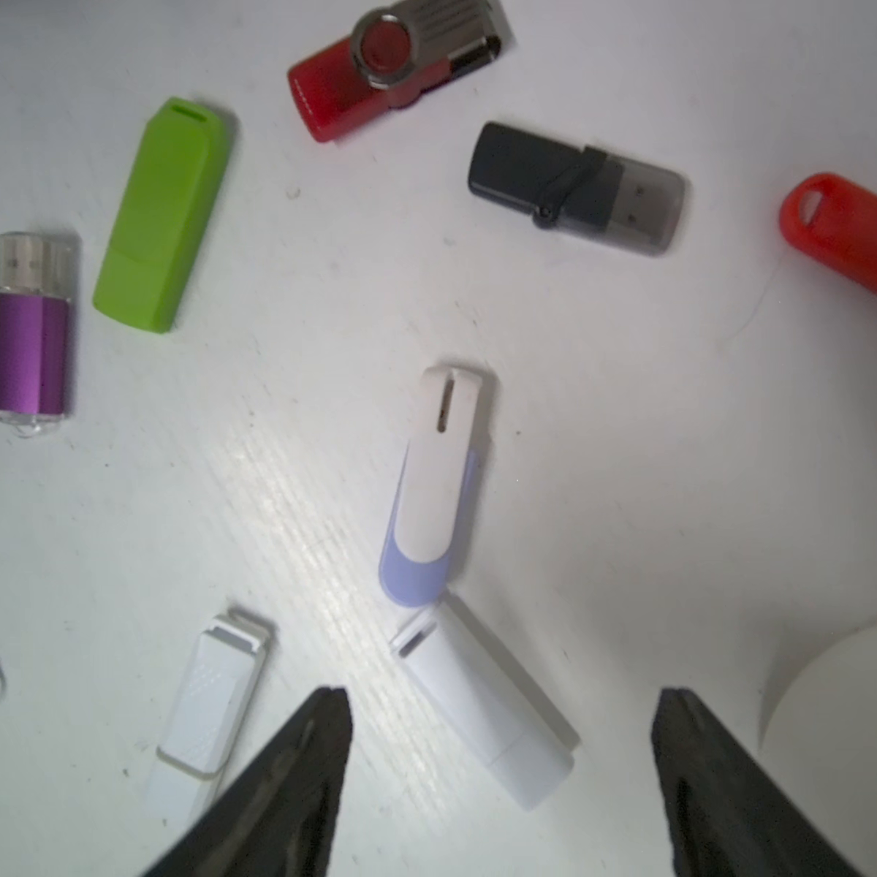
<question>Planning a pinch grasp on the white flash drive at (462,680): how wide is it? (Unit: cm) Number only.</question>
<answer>1.9</answer>
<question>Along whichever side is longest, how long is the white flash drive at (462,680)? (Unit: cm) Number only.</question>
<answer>5.8</answer>
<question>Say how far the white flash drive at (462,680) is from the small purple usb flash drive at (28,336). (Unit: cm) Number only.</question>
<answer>14.7</answer>
